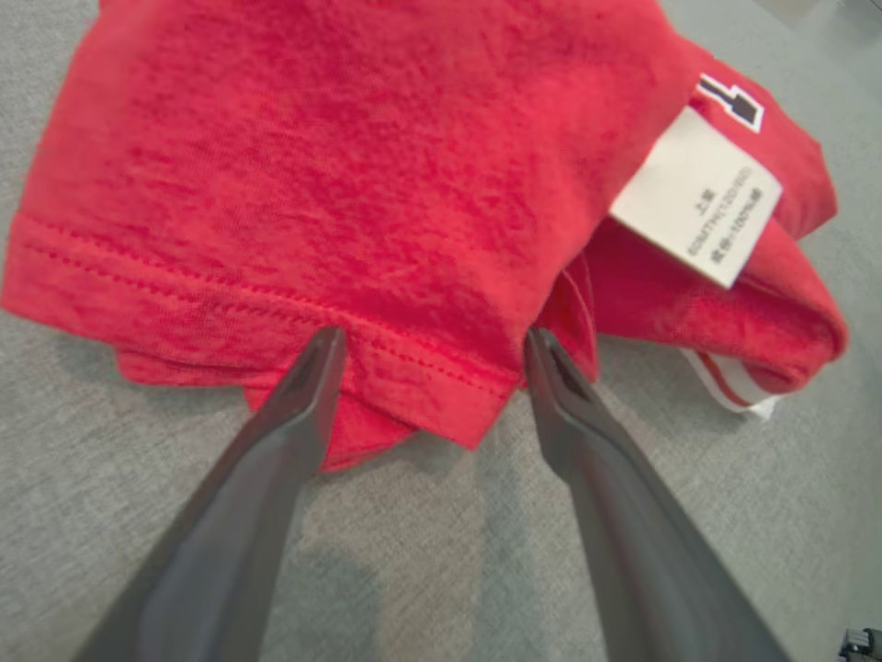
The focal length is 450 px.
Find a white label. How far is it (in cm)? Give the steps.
Location: (695, 203)
Opposite edges: (646, 159), (760, 234)
Span in pixels = sqrt((760 - 646)^2 + (234 - 159)^2) = 136 px
Real span ≈ 2.8 cm
Distance = focal length * real span / span in pixels = 450 * 2.8 / 136 = 9.3 cm
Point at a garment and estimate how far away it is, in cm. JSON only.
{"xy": [348, 164], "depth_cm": 9.0}
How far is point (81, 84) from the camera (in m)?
0.08
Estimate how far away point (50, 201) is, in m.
0.08
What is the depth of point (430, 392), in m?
0.10
